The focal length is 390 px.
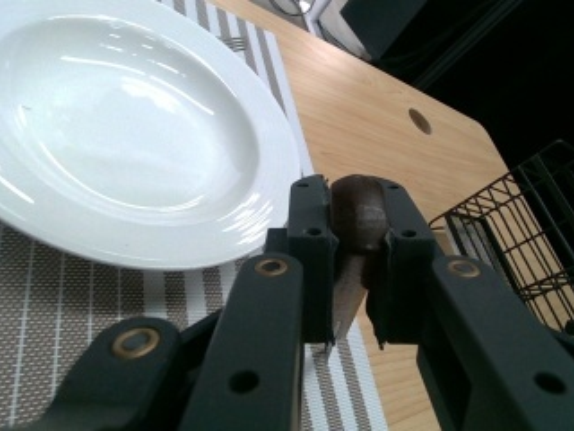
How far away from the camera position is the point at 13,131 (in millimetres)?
205

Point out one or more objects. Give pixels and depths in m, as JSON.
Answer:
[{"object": "rounded brown handle", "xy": [361, 214], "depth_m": 0.090}, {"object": "plate", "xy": [108, 135], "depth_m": 0.245}]

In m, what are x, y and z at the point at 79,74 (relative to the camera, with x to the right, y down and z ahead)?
(-0.128, -0.088, 0.253)

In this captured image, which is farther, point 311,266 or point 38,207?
point 38,207

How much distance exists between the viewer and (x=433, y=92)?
5.582 feet

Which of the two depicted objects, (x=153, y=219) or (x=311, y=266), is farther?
(x=153, y=219)

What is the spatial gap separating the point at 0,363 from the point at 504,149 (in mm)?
1636

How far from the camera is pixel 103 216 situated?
196 millimetres

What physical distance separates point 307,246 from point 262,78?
1.092ft

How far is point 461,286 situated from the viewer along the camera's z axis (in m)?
0.069

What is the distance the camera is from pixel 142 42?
27.8cm

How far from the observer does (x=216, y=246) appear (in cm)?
21.3

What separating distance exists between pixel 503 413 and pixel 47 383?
0.184 m

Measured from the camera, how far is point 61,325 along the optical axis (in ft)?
0.609

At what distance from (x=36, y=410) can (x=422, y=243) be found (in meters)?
0.172

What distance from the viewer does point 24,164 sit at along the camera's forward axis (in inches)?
7.51

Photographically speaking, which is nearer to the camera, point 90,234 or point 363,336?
point 90,234

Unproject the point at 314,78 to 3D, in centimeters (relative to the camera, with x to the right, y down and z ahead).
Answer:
(3.3, -15.7, 44.5)
